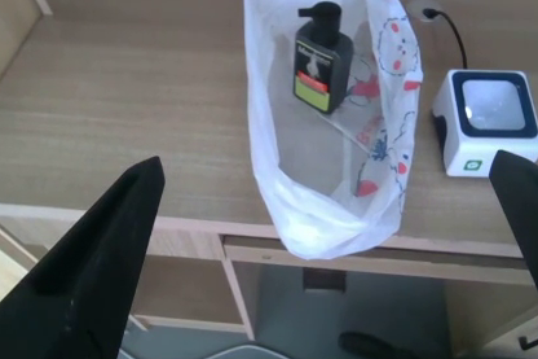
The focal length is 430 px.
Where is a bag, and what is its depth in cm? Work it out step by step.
Position in the image: (330, 160)
Opposite edges: (249, 108), (417, 100)
Size in the image = √((417 - 249)² + (108 - 100)²) = 168 px
Real size ≈ 17.1 cm
Distance from the camera = focal length · real size / size in the image = 430 · 17.1 / 168 = 43.8 cm
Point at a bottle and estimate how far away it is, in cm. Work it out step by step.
Position in the image: (321, 44)
Opposite edges: (321, 112), (325, 1)
Size in the image = √((325 - 321)² + (112 - 1)²) = 111 px
Real size ≈ 12.7 cm
Distance from the camera = focal length · real size / size in the image = 430 · 12.7 / 111 = 49.2 cm
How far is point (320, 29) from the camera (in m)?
0.44
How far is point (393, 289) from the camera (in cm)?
109.0
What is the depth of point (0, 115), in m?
0.52
